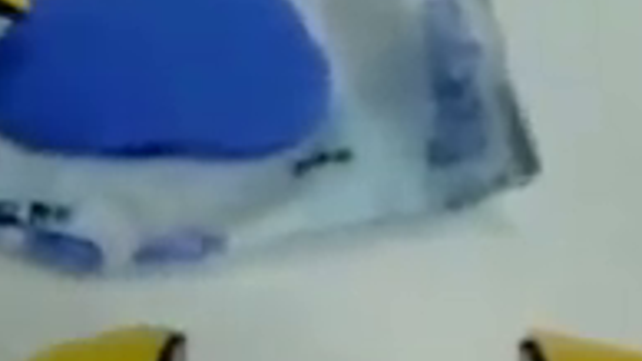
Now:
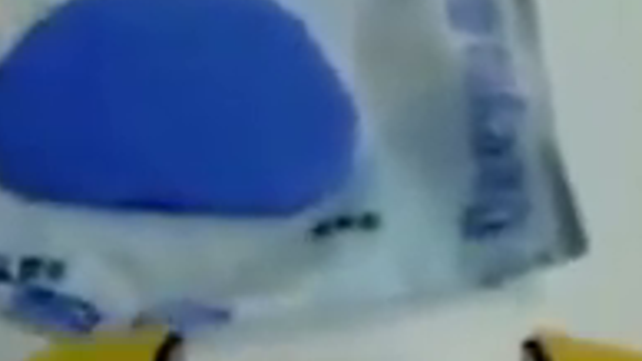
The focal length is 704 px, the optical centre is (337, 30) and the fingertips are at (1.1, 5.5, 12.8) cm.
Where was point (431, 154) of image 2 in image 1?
[397, 96]
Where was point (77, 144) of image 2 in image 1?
[77, 101]
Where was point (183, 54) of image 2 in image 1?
[171, 18]
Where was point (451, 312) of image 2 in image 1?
[421, 233]
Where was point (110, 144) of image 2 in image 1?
[106, 100]
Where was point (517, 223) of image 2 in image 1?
[476, 152]
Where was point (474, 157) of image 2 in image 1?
[435, 97]
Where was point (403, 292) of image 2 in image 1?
[377, 216]
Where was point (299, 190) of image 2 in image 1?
[279, 133]
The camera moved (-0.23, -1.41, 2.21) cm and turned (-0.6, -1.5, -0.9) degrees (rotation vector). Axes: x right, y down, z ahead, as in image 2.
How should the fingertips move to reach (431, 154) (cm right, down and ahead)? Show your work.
In image 1: (397, 96)
Lens distortion: small
Without the rotation = (397, 96) rotated by (0.6, 1.5, 0.9) degrees = (415, 90)
Shift in y = 90 − 154 = -64 px
Pixels from centre = 90 − 30 = 60 px
Depth = (focal length × move down − pixels from centre × move ahead) / shift = (704 × (-1.41) − 60 × 2.21) / (-64) = (-992.64 − 132.6) / (-64) = -1125.24 / (-64) = 17.6 cm
Right of the camera = (x − centre x) × depth / focal length = (431 − 337) × 17.6 / 704 = 2.4 cm
Down from the camera = (y − centre y) × depth / focal length = (154 − 30) × 17.6 / 704 = 3.1 cm
From the fingertips = (right, down, depth) − fingertips = (2.4, 3.1, 17.6) − (1.1, 5.5, 12.8) = (1.3, -2.4, 4.8) cm
Would the fingertips close on that exact spot? no
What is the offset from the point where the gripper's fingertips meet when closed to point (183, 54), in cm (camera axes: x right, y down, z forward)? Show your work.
In image 1: (171, 18)
Lens distortion: small
Without the rotation = (171, 18) rotated by (0.6, 1.5, 0.9) degrees = (191, 8)
Shift in y = 8 − 54 = -46 px
Pixels from centre = 8 − 30 = -22 px
Depth = (focal length × move down − pixels from centre × move ahead) / shift = (704 × (-1.41) − (-22) × 2.21) / (-46) = (-992.64 − (-48.62)) / (-46) = -944.02 / (-46) = 20.5 cm
Right of the camera = (x − centre x) × depth / focal length = (183 − 337) × 20.5 / 704 = -4.5 cm
Down from the camera = (y − centre y) × depth / focal length = (54 − 30) × 20.5 / 704 = 0.7 cm
From the fingertips = (right, down, depth) − fingertips = (-4.5, 0.7, 20.5) − (1.1, 5.5, 12.8) = (-5.6, -4.8, 7.7) cm
Would the fingertips close on that exact spot? no
